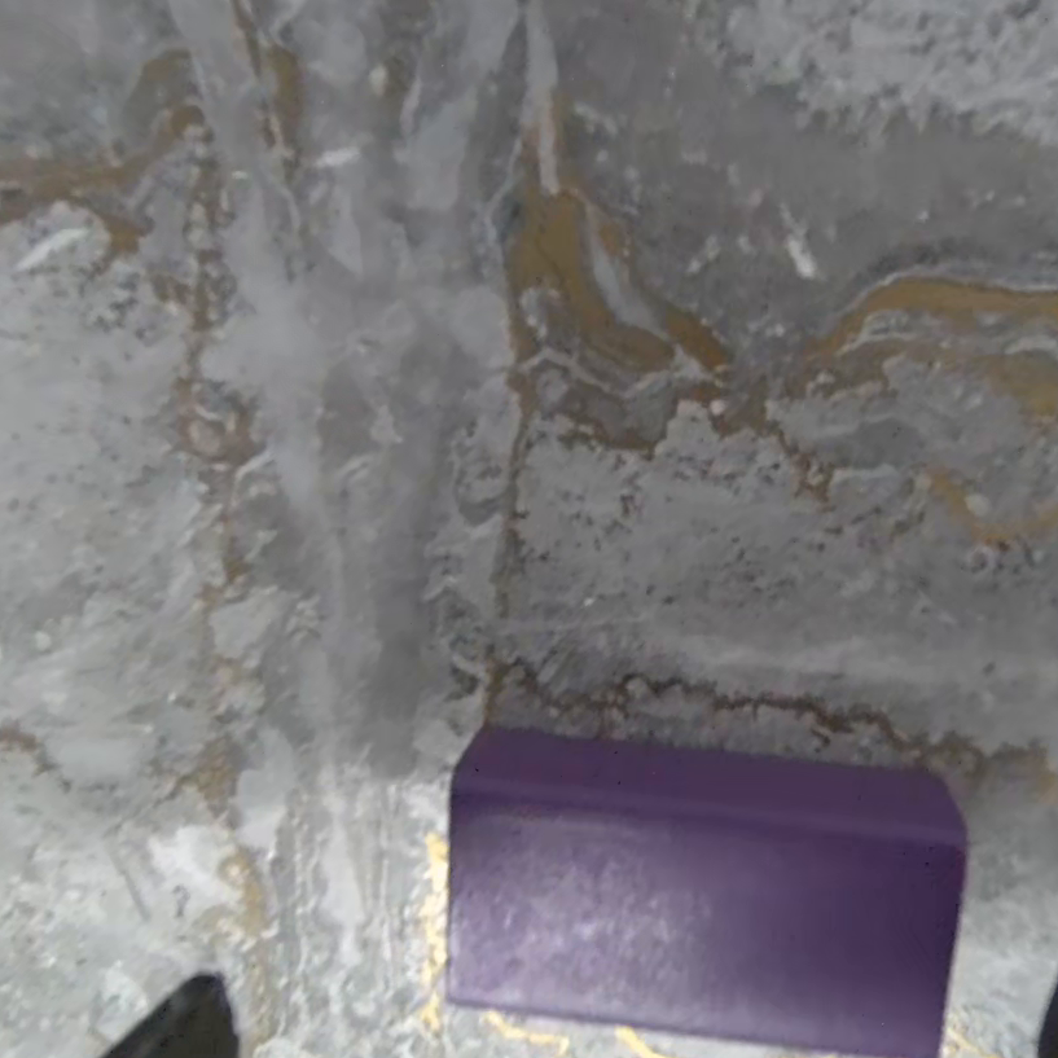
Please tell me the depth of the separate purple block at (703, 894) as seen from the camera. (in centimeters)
Roughly 10.2 centimeters.

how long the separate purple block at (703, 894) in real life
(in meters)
0.060 meters or so.

